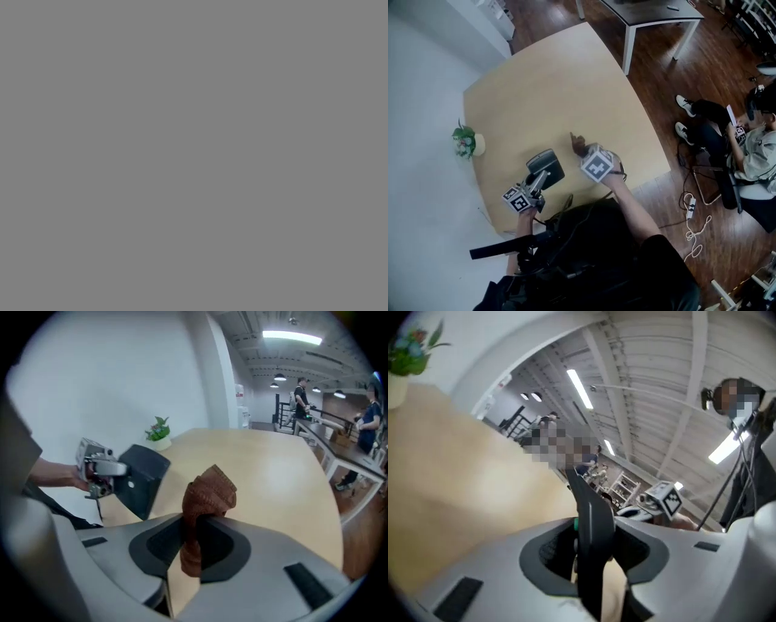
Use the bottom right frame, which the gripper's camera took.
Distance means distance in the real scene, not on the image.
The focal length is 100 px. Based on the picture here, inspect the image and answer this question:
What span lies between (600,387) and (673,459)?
3201mm

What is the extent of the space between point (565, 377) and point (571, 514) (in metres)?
3.877

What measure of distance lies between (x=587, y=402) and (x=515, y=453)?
8.880 ft

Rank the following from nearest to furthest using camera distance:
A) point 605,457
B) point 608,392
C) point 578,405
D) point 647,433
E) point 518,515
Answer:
1. point 518,515
2. point 608,392
3. point 647,433
4. point 578,405
5. point 605,457

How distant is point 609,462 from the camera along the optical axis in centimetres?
499.9

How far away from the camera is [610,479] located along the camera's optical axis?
4624 millimetres

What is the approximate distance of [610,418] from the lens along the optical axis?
3529mm

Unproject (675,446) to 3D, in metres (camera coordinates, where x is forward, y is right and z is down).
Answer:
(2.004, 2.342, -0.509)

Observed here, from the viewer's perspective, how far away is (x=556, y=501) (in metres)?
0.466

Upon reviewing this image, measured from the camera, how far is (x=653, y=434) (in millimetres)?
2580

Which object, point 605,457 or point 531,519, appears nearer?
point 531,519

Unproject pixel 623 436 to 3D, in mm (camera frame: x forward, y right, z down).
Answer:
(3284, 1387, -1042)

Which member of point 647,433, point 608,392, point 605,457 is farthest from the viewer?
point 605,457

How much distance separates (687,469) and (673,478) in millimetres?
1092

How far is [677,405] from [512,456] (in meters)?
2.591

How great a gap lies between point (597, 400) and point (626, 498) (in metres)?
3.954

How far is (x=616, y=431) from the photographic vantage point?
3963 mm

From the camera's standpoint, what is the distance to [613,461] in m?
4.982

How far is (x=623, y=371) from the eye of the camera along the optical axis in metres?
1.569

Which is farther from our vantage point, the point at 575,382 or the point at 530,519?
the point at 575,382

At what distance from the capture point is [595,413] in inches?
155.25

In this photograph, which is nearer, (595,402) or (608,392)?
(608,392)

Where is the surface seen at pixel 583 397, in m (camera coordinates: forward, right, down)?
(2.463, 0.001, -1.839)
